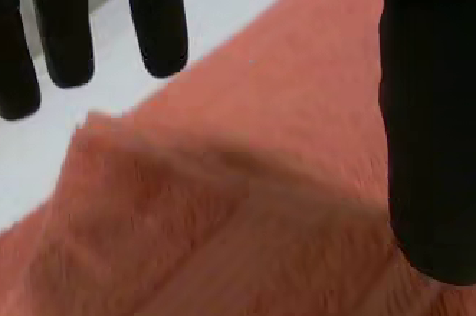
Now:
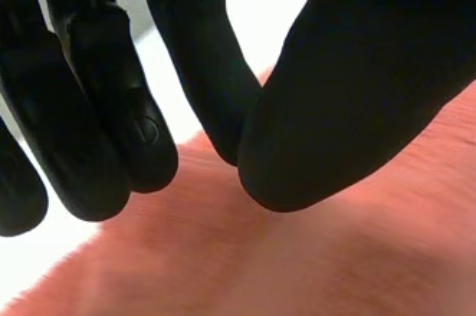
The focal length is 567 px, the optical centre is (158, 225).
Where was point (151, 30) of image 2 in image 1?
out of view
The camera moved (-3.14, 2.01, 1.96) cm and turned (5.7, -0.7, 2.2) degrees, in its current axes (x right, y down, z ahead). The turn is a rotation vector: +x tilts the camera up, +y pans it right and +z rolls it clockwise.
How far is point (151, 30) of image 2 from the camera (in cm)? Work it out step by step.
Match in image 1: out of view, so can't triangulate
Depth by eye ≈ 63.7 cm
